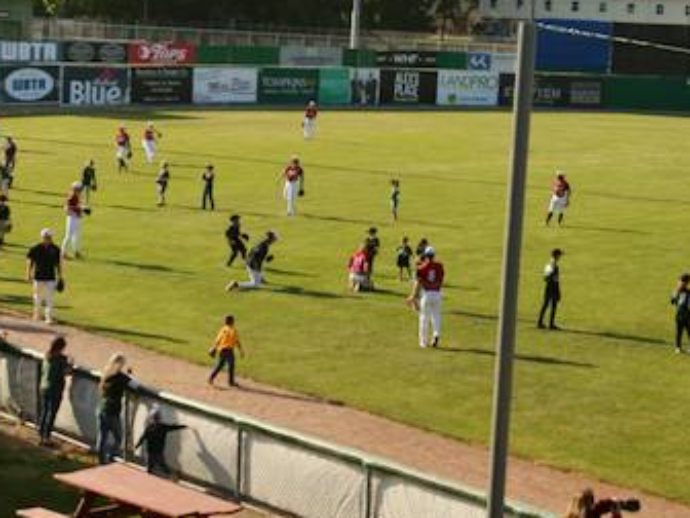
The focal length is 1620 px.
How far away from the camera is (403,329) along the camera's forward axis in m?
29.3

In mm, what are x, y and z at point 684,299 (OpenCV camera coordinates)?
(5842, 690, 27870)

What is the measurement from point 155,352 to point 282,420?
4.73 metres

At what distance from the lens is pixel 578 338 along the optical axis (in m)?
29.4

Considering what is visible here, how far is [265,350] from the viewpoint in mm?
27218

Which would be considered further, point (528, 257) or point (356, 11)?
point (356, 11)

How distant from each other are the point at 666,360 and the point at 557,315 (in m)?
4.02

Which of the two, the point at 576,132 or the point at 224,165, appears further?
the point at 576,132

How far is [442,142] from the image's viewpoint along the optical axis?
63112 millimetres

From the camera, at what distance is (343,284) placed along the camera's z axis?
33539mm

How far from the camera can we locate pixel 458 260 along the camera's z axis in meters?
36.6

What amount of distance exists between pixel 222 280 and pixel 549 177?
21029mm

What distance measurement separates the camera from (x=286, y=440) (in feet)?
58.5

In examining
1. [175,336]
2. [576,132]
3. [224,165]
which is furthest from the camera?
[576,132]

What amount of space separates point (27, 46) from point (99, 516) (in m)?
56.9

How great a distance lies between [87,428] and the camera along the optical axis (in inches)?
808

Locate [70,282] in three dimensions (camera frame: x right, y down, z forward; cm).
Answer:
(-552, 48, 3258)

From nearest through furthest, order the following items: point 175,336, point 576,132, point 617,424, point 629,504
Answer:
point 629,504, point 617,424, point 175,336, point 576,132

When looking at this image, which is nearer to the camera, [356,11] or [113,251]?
[113,251]

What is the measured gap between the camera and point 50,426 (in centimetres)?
2053

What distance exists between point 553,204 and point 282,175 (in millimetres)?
11082

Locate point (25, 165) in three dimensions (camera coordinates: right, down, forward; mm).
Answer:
(-9795, -2861, 49805)

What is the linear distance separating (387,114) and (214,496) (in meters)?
60.1
